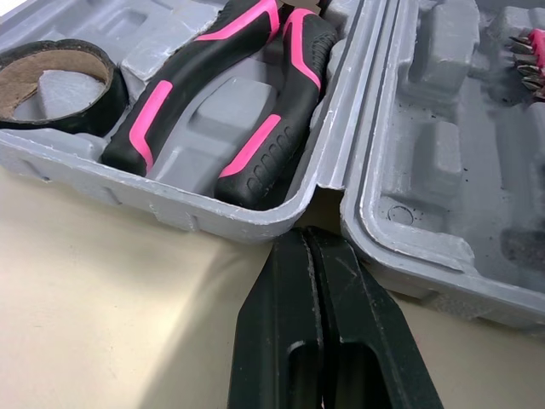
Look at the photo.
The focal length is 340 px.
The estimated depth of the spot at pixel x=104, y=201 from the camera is 9.9 centimeters.
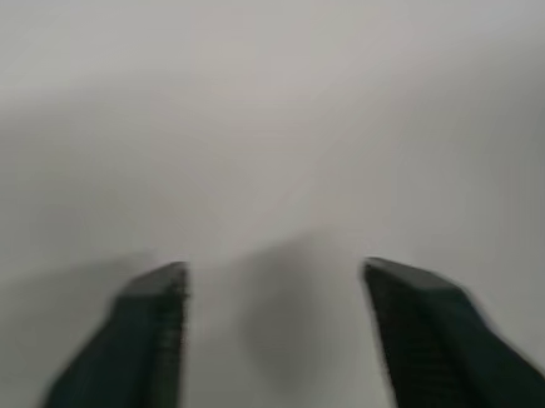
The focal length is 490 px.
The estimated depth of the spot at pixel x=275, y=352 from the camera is 10.4 centimeters.
